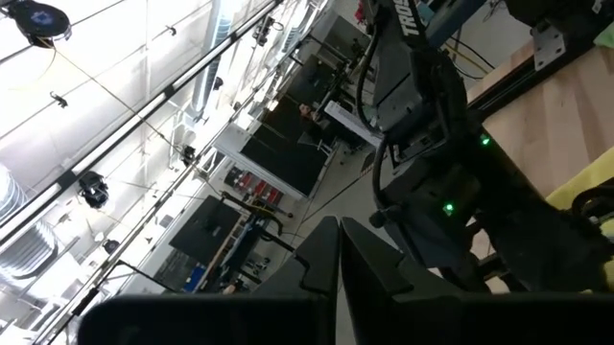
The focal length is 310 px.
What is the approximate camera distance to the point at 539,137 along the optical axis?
1.578 feet

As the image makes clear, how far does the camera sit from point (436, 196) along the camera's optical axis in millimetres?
222

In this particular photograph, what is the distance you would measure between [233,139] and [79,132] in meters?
2.059

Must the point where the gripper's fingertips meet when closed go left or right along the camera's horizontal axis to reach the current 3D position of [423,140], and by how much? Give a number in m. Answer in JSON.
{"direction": "right", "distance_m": 0.084}

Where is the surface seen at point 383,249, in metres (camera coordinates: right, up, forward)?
(0.019, -0.019, 0.078)

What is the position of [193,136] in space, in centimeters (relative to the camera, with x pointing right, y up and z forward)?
(-183.4, 61.1, 488.8)

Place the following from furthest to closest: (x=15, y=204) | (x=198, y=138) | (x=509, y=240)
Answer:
(x=198, y=138)
(x=15, y=204)
(x=509, y=240)

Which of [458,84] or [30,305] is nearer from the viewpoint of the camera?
[458,84]

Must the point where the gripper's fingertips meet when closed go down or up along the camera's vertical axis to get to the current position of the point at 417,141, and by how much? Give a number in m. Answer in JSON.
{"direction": "up", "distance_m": 0.048}

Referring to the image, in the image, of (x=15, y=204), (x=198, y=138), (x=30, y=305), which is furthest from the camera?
(x=198, y=138)

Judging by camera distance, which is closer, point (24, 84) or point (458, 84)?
point (458, 84)

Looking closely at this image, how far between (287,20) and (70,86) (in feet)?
10.746

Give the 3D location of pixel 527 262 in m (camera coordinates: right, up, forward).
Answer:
(0.163, -0.065, 0.230)

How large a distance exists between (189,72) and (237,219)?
1650 mm

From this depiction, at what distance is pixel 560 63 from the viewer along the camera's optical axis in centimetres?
52.5

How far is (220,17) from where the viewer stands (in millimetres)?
3938

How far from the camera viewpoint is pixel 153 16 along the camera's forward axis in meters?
3.454

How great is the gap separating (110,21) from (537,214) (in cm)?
382.0

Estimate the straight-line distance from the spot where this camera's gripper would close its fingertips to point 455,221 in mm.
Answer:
145

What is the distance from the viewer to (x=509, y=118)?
0.577 metres

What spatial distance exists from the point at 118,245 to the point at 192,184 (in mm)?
1348

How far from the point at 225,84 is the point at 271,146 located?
121.8 centimetres

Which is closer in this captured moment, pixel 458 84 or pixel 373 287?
pixel 373 287

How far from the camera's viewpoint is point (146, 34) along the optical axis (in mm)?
3494

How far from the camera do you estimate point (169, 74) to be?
13.629 feet

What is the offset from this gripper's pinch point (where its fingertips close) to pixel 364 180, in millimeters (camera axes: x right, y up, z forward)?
(653, -46, 3683)

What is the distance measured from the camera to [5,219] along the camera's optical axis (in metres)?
2.120
